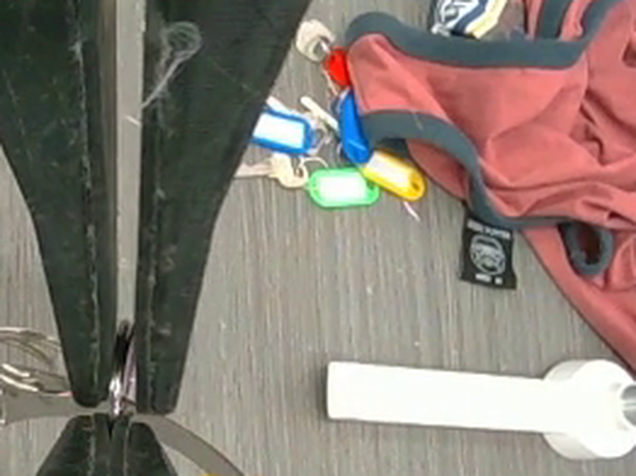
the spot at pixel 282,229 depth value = 53.9 cm
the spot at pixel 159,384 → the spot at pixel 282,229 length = 40.2 cm
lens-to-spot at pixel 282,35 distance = 10.5 cm
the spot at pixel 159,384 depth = 13.8 cm
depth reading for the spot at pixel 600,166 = 60.1 cm
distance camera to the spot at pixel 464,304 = 59.1 cm
